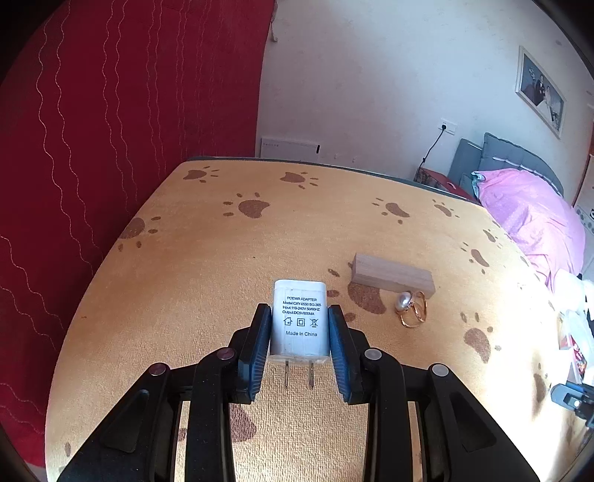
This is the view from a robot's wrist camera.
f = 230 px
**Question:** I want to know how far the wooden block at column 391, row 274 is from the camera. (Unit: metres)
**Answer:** 0.209

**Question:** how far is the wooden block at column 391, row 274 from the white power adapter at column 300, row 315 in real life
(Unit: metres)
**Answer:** 0.134

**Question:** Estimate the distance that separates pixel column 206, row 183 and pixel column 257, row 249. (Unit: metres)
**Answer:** 0.169

